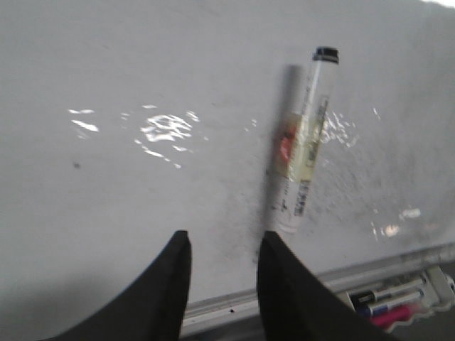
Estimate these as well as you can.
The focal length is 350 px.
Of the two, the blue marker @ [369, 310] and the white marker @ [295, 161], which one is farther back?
That's the blue marker.
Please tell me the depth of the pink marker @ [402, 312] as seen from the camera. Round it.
Its depth is about 48 cm.
